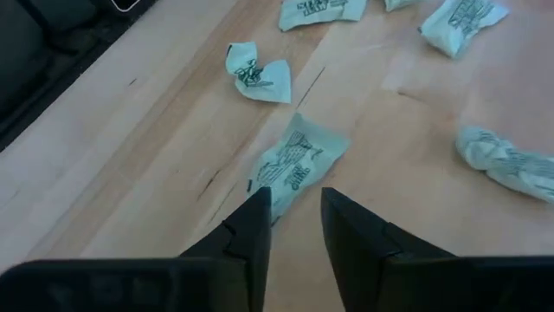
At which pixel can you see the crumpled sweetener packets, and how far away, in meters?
(293, 165), 0.137 meters

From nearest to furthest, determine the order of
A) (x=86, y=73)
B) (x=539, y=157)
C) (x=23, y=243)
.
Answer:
(x=539, y=157) < (x=23, y=243) < (x=86, y=73)

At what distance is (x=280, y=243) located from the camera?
0.127 metres

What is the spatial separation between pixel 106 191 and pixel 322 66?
14.1 cm

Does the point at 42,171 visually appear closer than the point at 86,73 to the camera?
Yes

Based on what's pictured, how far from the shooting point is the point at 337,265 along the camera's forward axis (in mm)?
89

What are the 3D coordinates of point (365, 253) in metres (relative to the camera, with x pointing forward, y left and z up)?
(0.070, -0.023, -0.025)

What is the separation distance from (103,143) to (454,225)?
18.7 centimetres

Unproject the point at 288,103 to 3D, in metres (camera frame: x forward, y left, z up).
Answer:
(0.157, -0.008, 0.028)

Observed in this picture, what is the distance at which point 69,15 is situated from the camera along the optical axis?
1.472ft

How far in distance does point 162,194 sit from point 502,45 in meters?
0.205

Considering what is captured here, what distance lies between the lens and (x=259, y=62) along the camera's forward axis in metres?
0.178

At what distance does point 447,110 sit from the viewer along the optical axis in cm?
14.5

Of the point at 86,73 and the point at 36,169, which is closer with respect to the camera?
the point at 36,169

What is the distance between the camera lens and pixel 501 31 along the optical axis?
0.163 meters

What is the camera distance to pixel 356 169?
0.138m

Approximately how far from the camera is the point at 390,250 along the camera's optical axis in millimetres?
62

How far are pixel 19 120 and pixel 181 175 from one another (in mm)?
127
